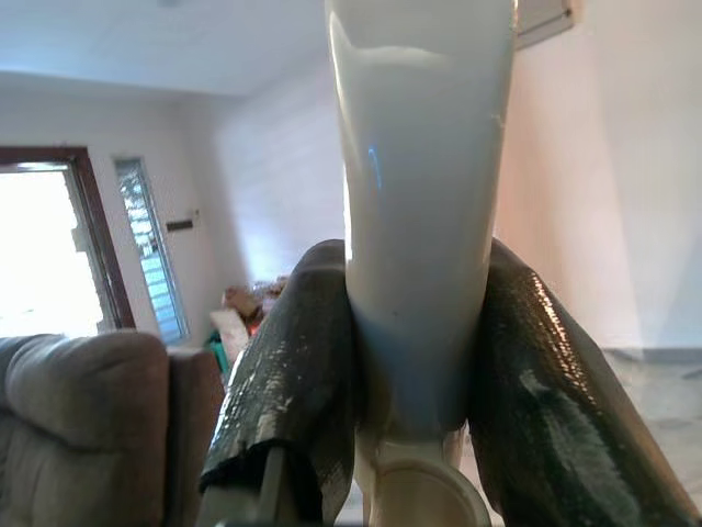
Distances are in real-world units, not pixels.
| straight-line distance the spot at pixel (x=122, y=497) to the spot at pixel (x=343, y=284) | 39in |
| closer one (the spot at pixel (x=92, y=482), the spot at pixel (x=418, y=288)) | the spot at pixel (x=418, y=288) |
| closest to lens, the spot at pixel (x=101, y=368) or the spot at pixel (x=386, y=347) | the spot at pixel (x=386, y=347) |
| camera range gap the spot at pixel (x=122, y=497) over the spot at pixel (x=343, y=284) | 31in |
